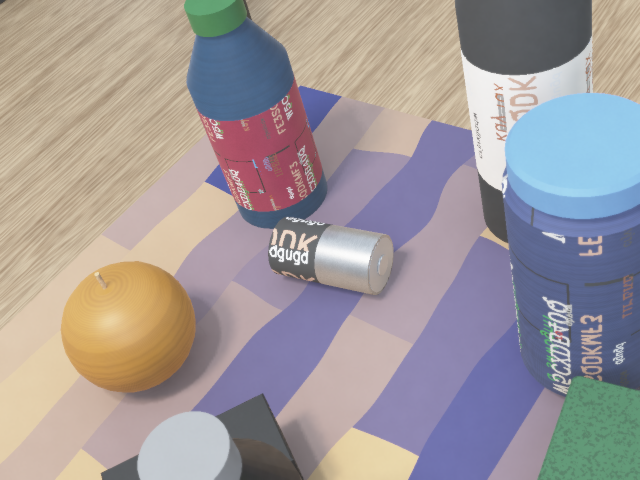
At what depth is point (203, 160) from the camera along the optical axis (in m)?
0.586

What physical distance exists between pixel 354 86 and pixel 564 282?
53.68 inches

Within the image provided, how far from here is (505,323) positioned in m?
0.436

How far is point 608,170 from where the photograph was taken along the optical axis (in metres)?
0.306

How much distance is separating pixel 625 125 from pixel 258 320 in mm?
231

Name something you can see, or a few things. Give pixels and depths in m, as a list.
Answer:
- bottle [253,114]: 0.463 m

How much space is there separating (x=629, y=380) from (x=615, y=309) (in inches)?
2.15

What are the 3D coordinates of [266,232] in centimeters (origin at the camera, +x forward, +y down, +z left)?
(52.3, -0.5, 3.2)

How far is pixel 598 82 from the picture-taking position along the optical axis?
1505mm

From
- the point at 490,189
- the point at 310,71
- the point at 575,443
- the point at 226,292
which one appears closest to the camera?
the point at 575,443

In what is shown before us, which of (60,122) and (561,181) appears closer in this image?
(561,181)

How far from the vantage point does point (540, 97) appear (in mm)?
393

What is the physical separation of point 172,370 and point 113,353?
3.5cm

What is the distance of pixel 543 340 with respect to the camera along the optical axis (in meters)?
0.372

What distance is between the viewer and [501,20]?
37.0cm

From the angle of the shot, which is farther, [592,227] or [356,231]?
[356,231]

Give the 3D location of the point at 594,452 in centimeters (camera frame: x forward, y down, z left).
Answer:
(33.9, 8.3, -10.8)

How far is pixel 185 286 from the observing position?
0.507 m
